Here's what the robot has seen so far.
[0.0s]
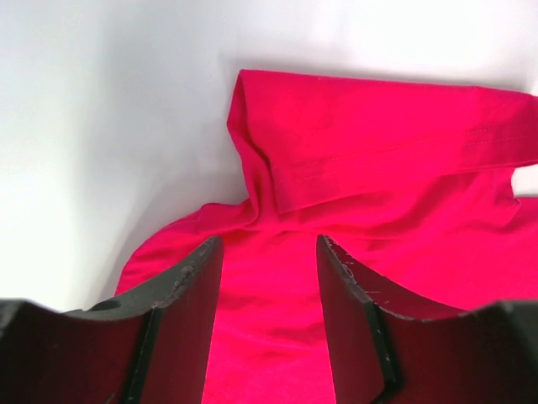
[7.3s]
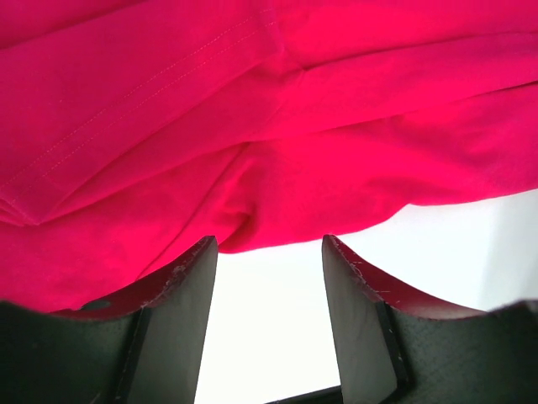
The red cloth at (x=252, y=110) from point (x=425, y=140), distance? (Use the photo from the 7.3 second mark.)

14.0 cm

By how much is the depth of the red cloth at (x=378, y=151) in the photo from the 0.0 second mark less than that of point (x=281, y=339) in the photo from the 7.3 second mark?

9.7 cm

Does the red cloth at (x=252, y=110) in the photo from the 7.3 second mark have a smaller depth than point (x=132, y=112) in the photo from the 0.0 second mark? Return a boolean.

false

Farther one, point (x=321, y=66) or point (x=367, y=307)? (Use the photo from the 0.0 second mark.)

point (x=321, y=66)

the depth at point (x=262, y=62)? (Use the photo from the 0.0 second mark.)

16.2 cm

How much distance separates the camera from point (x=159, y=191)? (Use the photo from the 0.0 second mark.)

17.6 cm

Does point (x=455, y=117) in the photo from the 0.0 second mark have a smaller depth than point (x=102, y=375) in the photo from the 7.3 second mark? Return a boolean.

false

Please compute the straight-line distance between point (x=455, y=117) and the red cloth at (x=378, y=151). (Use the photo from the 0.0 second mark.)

4.9 cm

